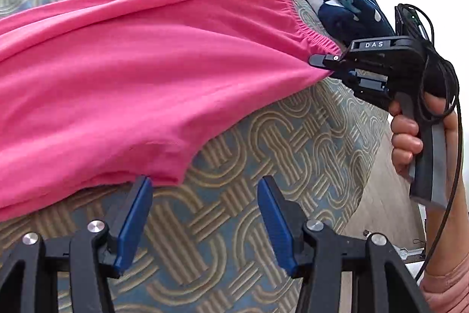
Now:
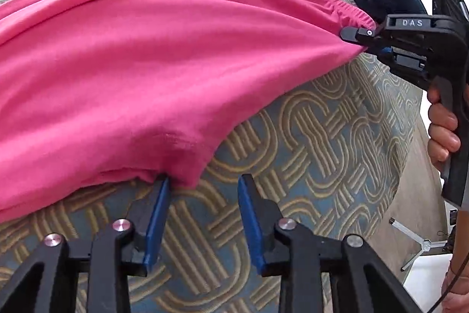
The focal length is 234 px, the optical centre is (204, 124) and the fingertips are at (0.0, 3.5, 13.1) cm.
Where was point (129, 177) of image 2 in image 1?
[123, 182]
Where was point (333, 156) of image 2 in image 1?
[297, 167]
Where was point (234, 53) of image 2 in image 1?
[213, 76]
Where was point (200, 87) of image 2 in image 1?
[183, 108]
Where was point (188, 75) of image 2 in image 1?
[173, 98]
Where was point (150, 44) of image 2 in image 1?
[139, 67]
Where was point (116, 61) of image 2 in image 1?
[109, 81]
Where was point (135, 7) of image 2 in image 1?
[126, 34]
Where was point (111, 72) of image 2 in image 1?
[105, 90]
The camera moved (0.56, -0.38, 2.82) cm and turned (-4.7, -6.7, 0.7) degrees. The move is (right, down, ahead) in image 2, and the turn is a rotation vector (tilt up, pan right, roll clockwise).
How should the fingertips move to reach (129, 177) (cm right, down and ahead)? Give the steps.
Match in image 1: (123, 182)
Lens distortion: small
With the camera's turn undone = (123, 182) rotated by (4.7, 6.7, -0.7) degrees = (154, 161)
Shift in x = 154 - 129 = 25 px
Pixels from centre = 154 - 204 = -50 px
Depth = (focal length * move right - pixels from centre * move ahead) / shift = (234 * 0.56 - (-50) * 2.82) / 25 = (131.04 - (-141)) / 25 = 272.04 / 25 = 10.9 cm
Right of the camera ~ -3.7 cm
Down from the camera ~ 2.6 cm
From the fingertips = (right, down, depth) - fingertips = (-3.7, 2.6, 10.9) - (0.0, 3.5, 13.1) = (-3.7, -0.9, -2.2) cm
Between the fingers? maybe
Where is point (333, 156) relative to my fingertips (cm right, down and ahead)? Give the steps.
Match in image 1: (297, 167)
Lens distortion: too large to triangulate
Estimated depth ~ 17.7 cm
Right of the camera ~ 11.1 cm
Down from the camera ~ 2.7 cm
From the fingertips = (right, down, depth) - fingertips = (11.1, 2.7, 17.7) - (0.0, 3.5, 13.1) = (11.1, -0.8, 4.6) cm
Between the fingers? no
